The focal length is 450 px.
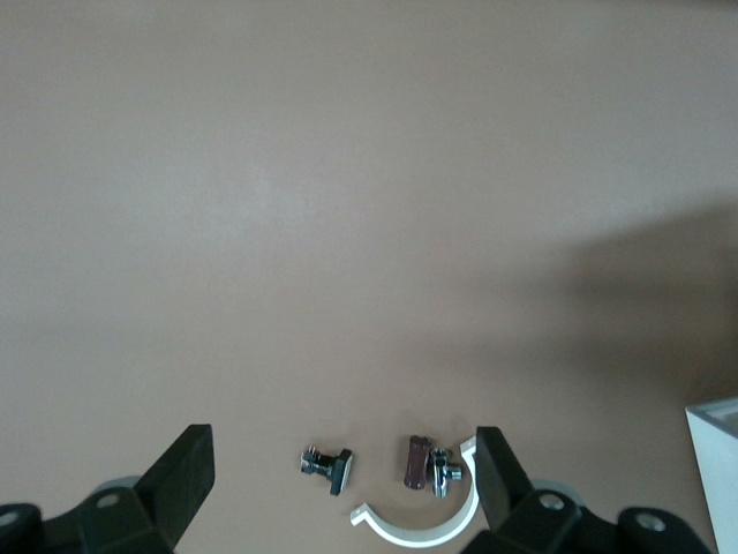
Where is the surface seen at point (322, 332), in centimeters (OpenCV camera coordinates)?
(-6.6, 6.7, 58.9)

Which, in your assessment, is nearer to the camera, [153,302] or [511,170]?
[511,170]

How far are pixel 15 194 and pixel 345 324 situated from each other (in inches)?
18.74

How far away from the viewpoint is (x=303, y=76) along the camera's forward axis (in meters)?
0.56

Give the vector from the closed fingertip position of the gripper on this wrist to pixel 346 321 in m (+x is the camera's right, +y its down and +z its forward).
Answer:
(-0.024, -0.011, 0.422)

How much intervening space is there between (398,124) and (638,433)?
50.5cm

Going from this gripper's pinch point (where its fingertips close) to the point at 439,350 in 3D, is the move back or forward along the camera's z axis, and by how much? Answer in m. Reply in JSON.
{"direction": "forward", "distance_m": 0.418}

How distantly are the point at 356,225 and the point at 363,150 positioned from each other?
9.5 centimetres

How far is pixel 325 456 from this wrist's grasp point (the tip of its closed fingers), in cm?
46.8

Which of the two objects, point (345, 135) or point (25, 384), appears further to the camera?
point (25, 384)

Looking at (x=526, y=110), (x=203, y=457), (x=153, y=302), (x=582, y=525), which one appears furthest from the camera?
(x=153, y=302)

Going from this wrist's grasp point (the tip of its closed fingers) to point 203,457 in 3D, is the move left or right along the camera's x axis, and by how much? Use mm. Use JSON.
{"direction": "left", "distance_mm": 45}

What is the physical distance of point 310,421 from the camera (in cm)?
60.0

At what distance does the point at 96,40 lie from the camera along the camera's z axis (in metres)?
0.57

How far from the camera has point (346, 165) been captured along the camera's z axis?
569 millimetres

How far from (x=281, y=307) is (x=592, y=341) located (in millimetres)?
404

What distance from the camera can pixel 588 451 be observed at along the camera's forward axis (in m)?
0.58

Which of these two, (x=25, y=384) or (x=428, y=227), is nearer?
(x=428, y=227)

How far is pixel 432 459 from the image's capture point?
580mm

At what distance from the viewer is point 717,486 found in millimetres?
541

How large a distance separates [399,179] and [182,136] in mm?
287

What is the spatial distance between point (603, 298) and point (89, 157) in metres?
0.69

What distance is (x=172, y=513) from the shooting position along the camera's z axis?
123 mm

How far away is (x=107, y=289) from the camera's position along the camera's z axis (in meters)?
0.60

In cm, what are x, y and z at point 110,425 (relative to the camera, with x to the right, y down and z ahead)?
(-36.4, 19.9, 61.5)

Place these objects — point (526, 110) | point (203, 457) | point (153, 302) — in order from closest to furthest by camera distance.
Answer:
point (203, 457)
point (526, 110)
point (153, 302)

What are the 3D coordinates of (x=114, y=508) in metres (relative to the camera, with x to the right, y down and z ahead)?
(-0.060, 0.053, 0.104)
